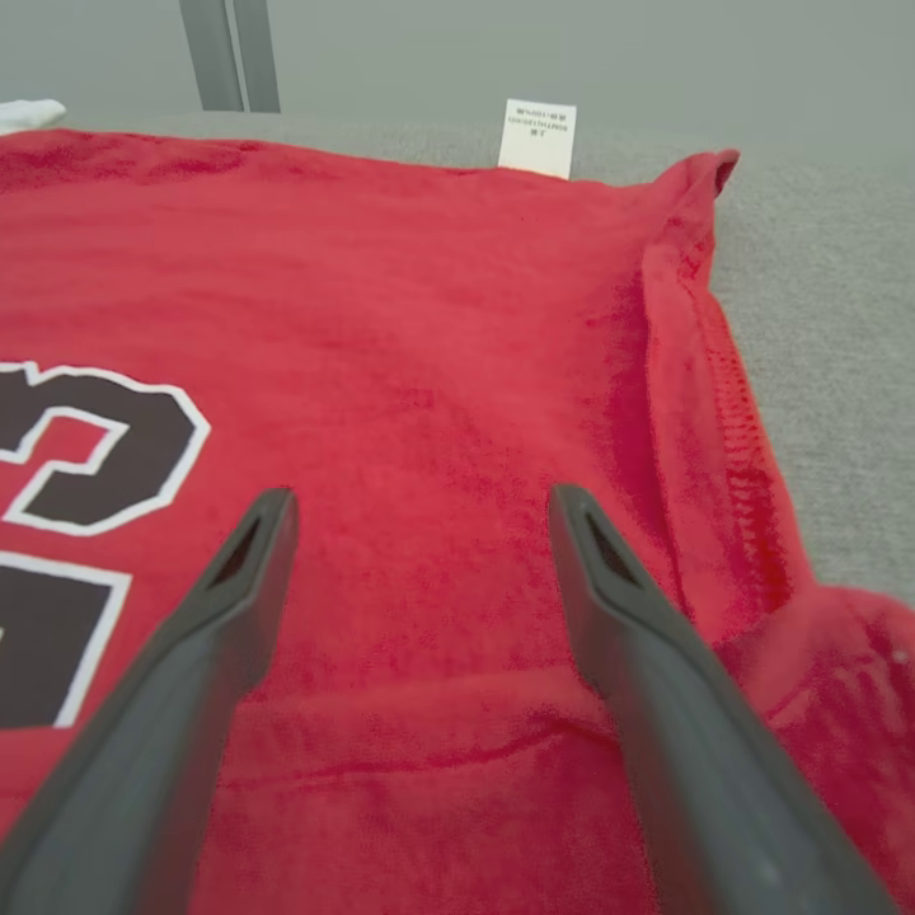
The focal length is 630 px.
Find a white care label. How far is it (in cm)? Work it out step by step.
Pixel: (536, 135)
Opposite edges: (504, 135), (572, 142)
Apparent span = √((572 - 504)² + (142 - 135)²) = 68 px
Real span ≈ 2.5 cm
Distance = focal length × real span / apparent span = 630 × 2.5 / 68 = 23.2 cm
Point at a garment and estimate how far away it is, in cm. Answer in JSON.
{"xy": [120, 328], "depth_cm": 16.3}
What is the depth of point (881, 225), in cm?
22.1
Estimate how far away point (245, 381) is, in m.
0.151
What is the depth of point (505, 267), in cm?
18.5
